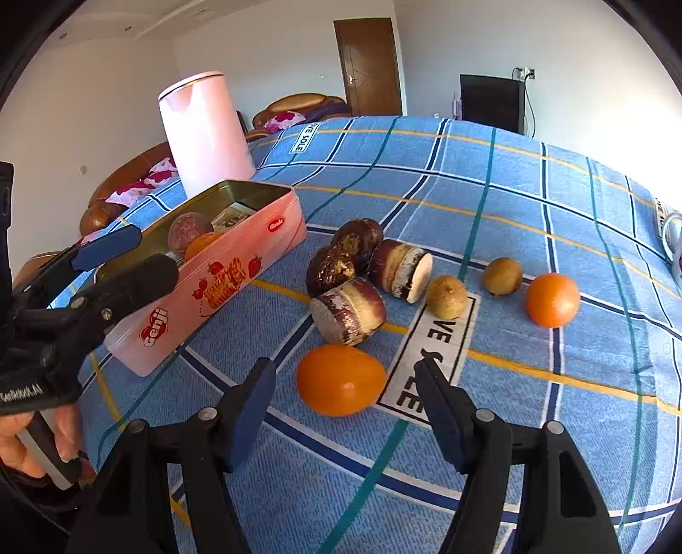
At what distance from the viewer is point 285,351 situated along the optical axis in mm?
150

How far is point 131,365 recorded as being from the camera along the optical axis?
136 mm

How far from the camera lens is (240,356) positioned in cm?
15.1

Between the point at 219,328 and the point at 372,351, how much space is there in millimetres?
109

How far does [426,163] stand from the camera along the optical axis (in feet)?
0.991

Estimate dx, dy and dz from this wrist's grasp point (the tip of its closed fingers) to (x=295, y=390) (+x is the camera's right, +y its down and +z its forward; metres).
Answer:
(-0.027, 0.016, 0.003)

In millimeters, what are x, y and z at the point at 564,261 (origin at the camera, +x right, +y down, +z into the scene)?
(190, -27, 166)

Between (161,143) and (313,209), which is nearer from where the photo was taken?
(313,209)

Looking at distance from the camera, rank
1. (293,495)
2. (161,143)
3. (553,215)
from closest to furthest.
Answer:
(293,495), (553,215), (161,143)

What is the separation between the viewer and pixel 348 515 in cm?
8.3

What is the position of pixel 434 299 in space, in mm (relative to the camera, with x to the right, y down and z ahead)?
(52, 4, 143)

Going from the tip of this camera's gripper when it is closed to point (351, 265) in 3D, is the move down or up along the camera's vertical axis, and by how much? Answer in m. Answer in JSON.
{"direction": "up", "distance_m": 0.054}

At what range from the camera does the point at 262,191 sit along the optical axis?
242 mm

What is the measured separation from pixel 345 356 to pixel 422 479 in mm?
68

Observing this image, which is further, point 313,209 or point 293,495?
point 313,209

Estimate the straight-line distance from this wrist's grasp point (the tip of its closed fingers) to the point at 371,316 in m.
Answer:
0.028

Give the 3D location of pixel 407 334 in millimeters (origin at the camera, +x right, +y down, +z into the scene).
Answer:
(36, 23, 146)

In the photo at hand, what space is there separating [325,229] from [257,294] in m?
0.091

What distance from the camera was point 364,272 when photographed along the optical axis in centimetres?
17.7

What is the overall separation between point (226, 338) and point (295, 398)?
0.069 metres

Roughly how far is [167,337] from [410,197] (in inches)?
10.24

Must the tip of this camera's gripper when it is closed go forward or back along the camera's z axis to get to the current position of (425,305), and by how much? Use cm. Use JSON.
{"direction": "forward", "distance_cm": 3.3}

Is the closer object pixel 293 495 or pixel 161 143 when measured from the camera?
pixel 293 495

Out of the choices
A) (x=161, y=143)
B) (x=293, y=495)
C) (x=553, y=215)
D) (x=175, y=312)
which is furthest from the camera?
(x=161, y=143)

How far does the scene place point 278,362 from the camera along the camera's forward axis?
14.5cm

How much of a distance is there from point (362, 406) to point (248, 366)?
7.4cm

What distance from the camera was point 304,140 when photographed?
403mm
